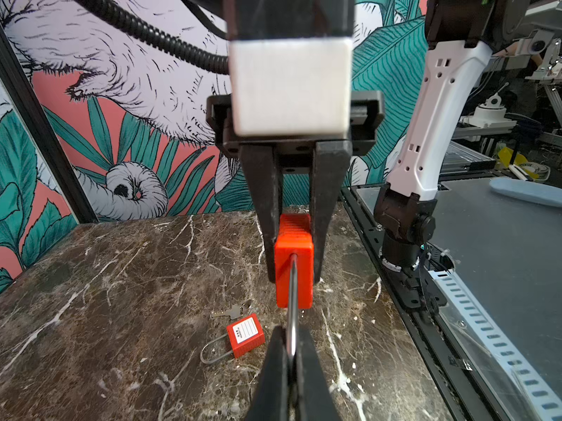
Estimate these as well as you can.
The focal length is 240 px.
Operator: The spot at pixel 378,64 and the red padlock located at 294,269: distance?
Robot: About 625 millimetres.
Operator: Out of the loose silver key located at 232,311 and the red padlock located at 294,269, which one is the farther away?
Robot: The loose silver key is deeper.
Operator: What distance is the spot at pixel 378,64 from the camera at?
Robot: I'd say 562 millimetres.
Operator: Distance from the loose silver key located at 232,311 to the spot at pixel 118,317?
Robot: ~188 millimetres
